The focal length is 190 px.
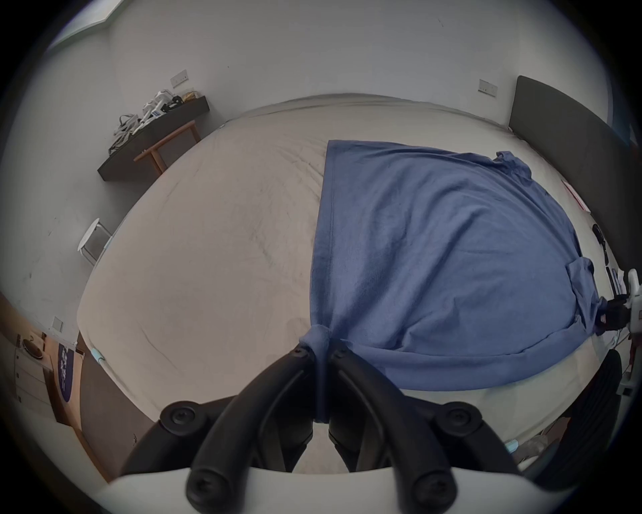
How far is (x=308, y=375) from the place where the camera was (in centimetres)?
8.0

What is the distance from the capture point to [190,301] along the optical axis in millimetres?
207

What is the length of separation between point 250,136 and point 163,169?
61.7 centimetres

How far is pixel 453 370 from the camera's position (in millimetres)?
123

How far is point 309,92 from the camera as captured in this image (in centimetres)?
92.3

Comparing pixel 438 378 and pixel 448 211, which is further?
pixel 448 211

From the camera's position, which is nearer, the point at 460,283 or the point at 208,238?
the point at 460,283

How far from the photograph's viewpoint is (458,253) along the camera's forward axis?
20.3 cm

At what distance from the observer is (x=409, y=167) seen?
33.0 centimetres

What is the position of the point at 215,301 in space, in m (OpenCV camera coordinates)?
(-0.130, 0.053, 0.205)

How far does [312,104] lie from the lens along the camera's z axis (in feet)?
2.62

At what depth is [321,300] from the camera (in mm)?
188

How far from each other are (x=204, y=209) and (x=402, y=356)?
395mm

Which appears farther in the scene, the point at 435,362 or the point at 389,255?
the point at 389,255

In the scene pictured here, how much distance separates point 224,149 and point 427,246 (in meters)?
0.67

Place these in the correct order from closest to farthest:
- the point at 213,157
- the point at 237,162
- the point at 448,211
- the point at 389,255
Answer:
1. the point at 389,255
2. the point at 448,211
3. the point at 237,162
4. the point at 213,157

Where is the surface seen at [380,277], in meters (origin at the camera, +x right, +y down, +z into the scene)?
(0.063, 0.021, 0.196)

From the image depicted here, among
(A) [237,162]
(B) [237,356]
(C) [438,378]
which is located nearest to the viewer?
(C) [438,378]

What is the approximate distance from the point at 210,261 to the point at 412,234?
0.28m

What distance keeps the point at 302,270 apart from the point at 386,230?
11.9cm

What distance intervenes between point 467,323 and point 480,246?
12.1cm

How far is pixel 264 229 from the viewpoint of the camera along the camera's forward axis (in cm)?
26.5

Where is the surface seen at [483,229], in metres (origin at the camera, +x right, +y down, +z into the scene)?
(0.251, -0.045, 0.223)
